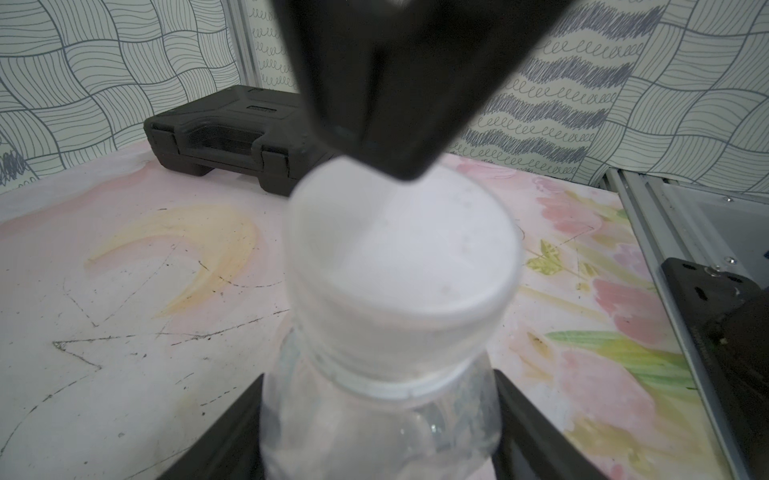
is the gripper right of the black case at column 241, row 131
Reply YES or NO.
YES

How far in front of the tool tip does the black case at column 241, row 131 sit along the gripper's pointing direction, ignoring sideways offset? (Unit: cm) No need to be exact.
~30 cm

The black case at column 241, row 131 - up or down from the gripper's centerline in the wrist image?
up

